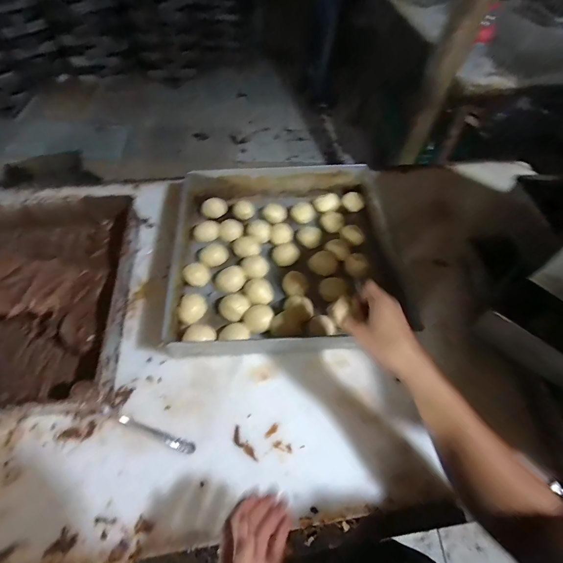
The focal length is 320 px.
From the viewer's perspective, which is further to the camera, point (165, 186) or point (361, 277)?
point (165, 186)

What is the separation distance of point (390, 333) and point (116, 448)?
41.4cm

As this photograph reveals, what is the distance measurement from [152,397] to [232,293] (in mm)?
218

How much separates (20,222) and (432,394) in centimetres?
80.5

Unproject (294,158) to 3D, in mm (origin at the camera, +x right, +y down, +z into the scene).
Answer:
(92, -838, 2168)

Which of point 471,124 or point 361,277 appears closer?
point 361,277

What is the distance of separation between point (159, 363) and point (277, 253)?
0.303 meters

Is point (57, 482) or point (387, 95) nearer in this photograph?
point (57, 482)

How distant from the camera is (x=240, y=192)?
28.72 inches

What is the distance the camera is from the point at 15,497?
415 millimetres

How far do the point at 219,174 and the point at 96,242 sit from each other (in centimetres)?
29.1

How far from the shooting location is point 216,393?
0.508m

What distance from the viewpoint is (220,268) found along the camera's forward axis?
2.068 feet

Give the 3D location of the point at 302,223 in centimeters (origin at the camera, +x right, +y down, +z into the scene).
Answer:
(4.7, -12.9, 71.3)

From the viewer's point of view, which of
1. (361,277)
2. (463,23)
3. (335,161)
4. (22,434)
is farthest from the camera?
(335,161)

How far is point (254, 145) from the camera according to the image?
83.92 inches

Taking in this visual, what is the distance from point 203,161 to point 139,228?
1807mm

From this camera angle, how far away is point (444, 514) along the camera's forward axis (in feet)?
1.392

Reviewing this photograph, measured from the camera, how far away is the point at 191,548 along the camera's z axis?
0.400 meters

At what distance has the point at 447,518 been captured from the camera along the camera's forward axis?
0.422m

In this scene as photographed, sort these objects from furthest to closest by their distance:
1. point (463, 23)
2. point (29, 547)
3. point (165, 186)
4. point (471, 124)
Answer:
point (471, 124)
point (463, 23)
point (165, 186)
point (29, 547)

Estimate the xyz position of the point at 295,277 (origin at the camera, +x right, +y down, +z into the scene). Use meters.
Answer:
(0.027, -0.007, 0.602)

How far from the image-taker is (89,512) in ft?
1.345
